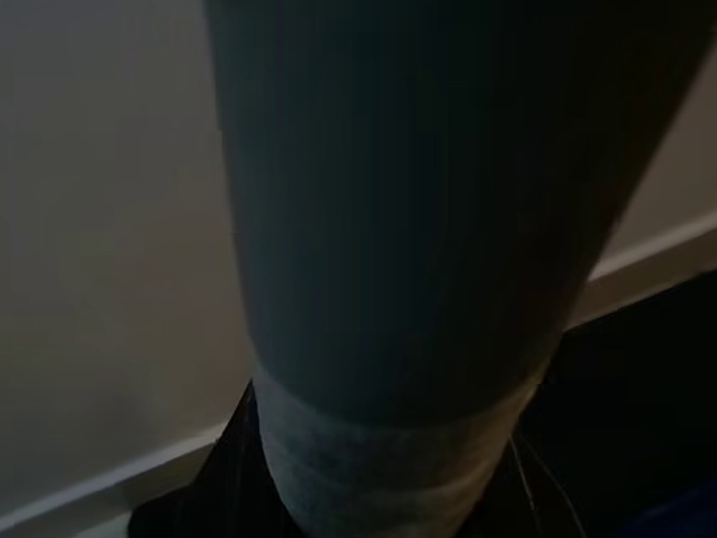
- measured depth of the handle at (426, 326): 0.052 m
- measured depth of the spot at (573, 225): 0.049 m
- measured depth of the spot at (695, 272): 0.836 m
- measured depth of the spot at (96, 499): 0.733 m
- measured depth of the spot at (354, 186): 0.047 m
- measured depth of the spot at (147, 493): 0.756 m
- the spot at (302, 246) distance from viewpoint: 0.052 m
